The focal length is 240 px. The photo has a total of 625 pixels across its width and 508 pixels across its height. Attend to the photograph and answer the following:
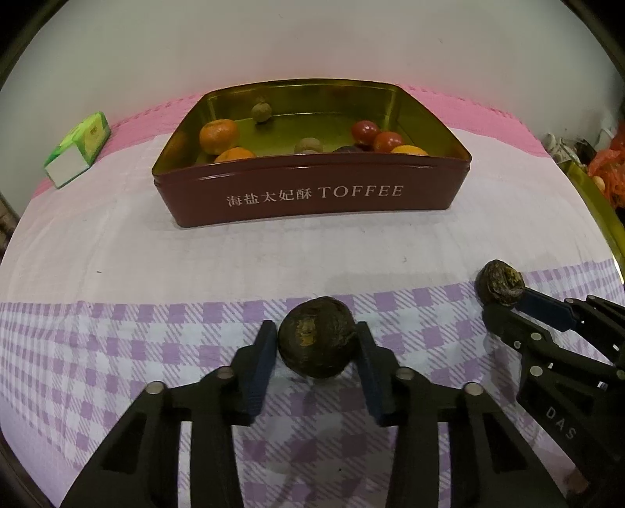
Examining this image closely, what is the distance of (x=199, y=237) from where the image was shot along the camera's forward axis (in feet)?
0.526

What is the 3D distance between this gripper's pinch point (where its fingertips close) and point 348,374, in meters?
0.033

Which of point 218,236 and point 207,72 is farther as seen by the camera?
point 207,72

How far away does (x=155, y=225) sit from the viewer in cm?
16.7

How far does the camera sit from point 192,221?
0.161 m

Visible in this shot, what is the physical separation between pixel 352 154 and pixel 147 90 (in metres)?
0.471

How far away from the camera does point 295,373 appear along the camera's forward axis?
0.116m

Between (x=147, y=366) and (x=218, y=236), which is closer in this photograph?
(x=147, y=366)

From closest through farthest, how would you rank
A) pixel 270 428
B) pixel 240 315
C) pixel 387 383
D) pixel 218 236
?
pixel 387 383
pixel 270 428
pixel 240 315
pixel 218 236

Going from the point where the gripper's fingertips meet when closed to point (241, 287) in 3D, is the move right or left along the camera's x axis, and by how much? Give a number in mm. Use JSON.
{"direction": "left", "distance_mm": 43}

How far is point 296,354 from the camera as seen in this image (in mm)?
102

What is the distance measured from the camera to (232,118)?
0.815ft

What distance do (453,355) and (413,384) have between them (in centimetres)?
7.2

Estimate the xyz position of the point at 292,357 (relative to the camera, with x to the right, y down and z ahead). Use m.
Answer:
(-0.010, 0.042, 0.103)

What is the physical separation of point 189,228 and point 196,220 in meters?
0.011

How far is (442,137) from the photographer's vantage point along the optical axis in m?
0.173

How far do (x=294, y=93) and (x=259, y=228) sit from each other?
192 mm

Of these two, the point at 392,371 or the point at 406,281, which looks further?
the point at 406,281

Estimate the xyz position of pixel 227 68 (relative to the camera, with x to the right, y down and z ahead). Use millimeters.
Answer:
(-152, -348, 302)

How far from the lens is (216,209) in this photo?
0.507 ft

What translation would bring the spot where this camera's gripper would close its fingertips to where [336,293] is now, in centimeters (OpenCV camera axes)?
(1.4, -1.8, 1.0)

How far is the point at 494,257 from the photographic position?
15.6 cm

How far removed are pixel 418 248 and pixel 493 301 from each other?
0.065 m

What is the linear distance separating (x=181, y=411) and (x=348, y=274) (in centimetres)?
11.6

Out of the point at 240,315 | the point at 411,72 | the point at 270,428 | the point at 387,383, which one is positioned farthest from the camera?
the point at 411,72

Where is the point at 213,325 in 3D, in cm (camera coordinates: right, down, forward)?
(-5.8, 3.6, 12.8)

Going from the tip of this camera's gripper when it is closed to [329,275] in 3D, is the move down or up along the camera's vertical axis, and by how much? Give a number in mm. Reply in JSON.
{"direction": "up", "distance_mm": 28}
